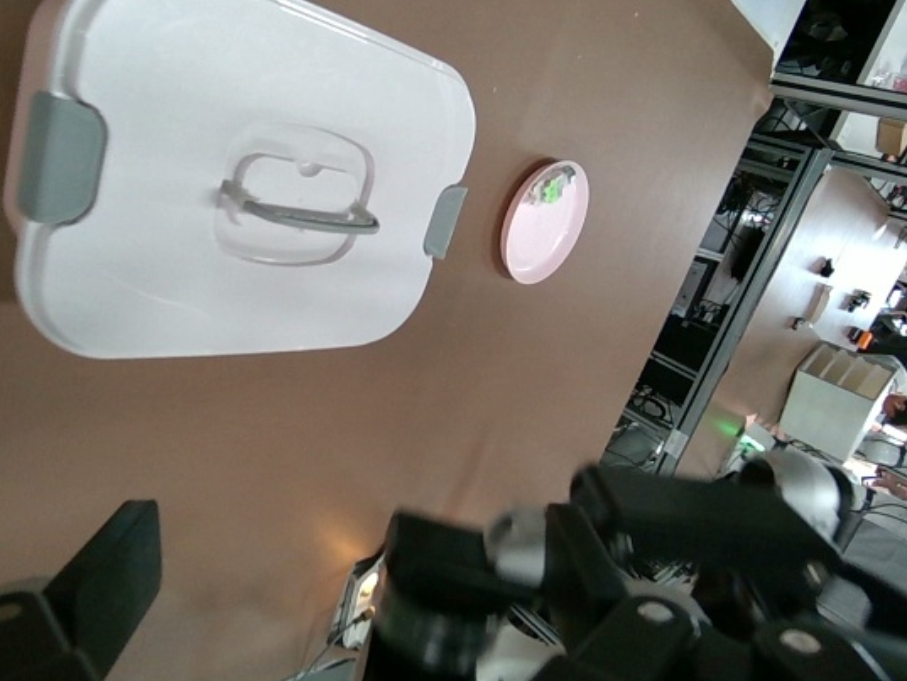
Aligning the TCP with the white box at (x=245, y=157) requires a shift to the left.
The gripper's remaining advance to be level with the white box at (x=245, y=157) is 0.257 m.
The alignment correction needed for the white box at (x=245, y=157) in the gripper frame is 0.083 m left and 0.123 m up.
